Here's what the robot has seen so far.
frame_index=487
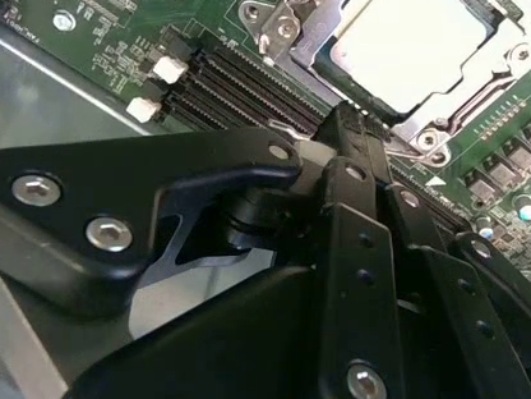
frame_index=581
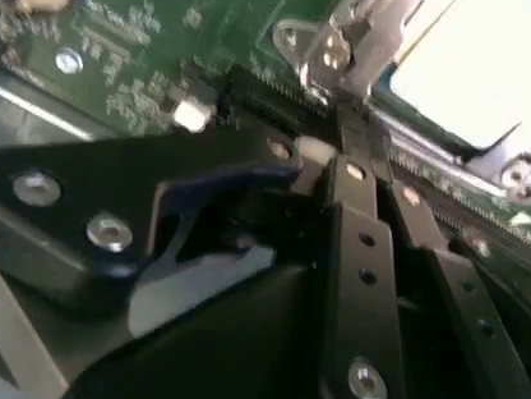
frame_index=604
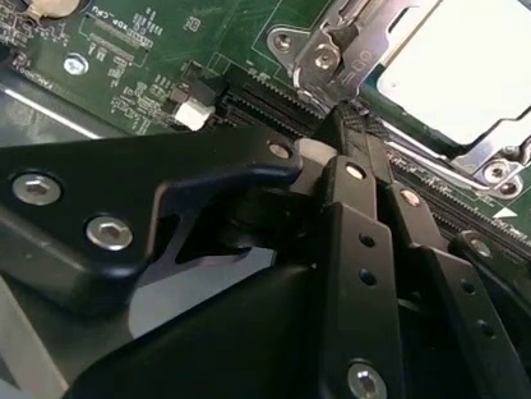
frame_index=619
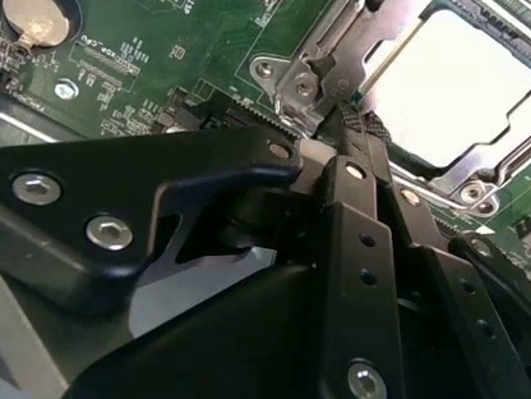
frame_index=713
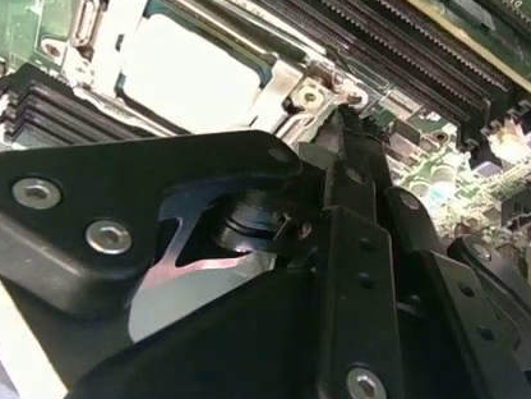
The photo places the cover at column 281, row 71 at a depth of 0.154 m.
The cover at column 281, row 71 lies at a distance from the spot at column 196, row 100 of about 0.035 m.
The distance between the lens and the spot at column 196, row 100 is 0.173 m.
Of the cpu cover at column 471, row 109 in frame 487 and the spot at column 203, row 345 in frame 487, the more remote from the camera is the cpu cover at column 471, row 109 in frame 487.
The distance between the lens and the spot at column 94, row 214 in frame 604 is 0.075 m.
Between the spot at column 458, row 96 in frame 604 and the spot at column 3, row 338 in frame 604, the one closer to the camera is the spot at column 3, row 338 in frame 604.
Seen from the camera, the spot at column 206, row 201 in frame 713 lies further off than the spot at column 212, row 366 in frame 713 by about 0.035 m.
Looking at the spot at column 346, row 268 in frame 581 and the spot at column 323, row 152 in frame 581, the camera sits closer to the spot at column 346, row 268 in frame 581.
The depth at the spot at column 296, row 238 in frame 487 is 0.111 m.
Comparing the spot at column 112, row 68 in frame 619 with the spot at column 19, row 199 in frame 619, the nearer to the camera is the spot at column 19, row 199 in frame 619.
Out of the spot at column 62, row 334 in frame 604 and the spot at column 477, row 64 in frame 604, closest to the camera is the spot at column 62, row 334 in frame 604.
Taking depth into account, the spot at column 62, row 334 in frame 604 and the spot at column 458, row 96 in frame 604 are 0.121 m apart.
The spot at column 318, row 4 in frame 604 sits 0.141 m from the camera.
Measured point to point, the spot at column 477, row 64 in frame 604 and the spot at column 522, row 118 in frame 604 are 0.025 m apart.
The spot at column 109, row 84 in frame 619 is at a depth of 0.173 m.
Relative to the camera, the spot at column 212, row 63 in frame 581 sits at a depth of 0.151 m.
